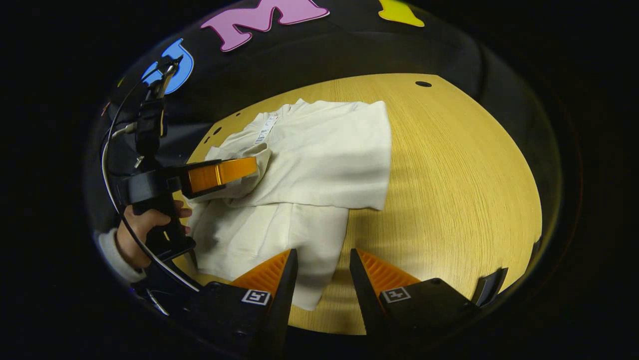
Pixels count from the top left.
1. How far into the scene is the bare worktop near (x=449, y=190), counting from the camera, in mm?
Depth: 168 millimetres.
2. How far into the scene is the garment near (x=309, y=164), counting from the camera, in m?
0.246 metres, roughly.
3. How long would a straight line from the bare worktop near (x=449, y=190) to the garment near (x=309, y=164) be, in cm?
Roughly 21.3 centimetres in a straight line.
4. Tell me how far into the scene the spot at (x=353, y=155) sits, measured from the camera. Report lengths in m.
About 0.232 metres from the camera.
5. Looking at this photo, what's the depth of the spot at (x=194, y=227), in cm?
About 25.5 centimetres from the camera.
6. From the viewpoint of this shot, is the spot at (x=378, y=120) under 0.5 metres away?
Yes.
